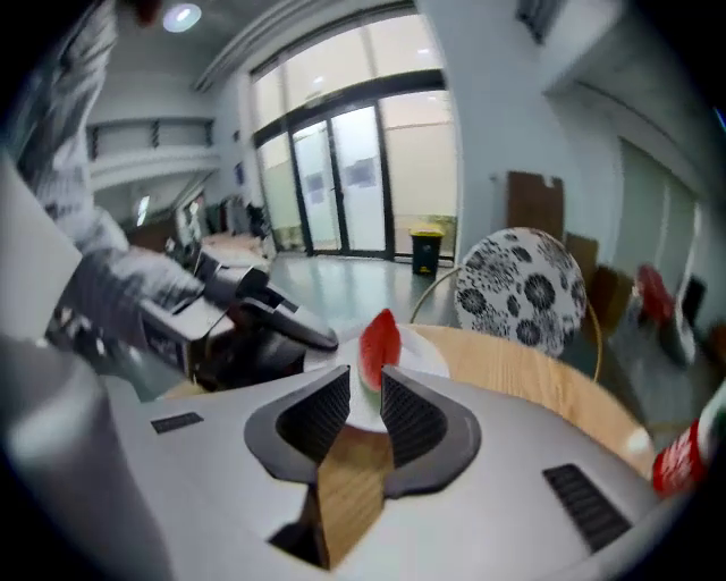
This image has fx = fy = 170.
the wedge located at [379, 345] to the spot at [234, 232] dist (feet) = 12
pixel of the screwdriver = Not in view
